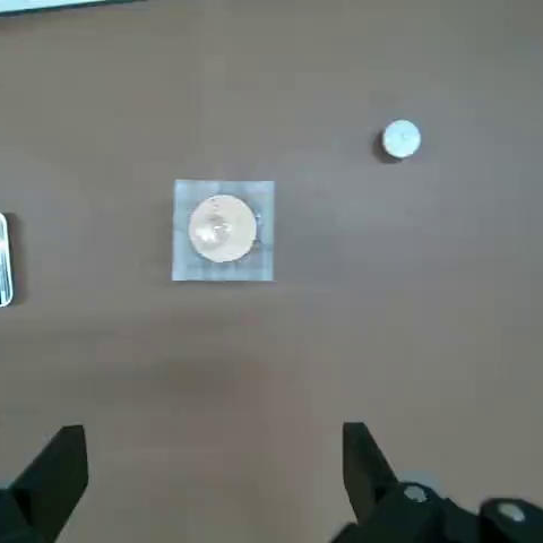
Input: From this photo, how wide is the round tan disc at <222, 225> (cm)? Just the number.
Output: 8.3
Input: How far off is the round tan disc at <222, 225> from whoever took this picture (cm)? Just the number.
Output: 54.1
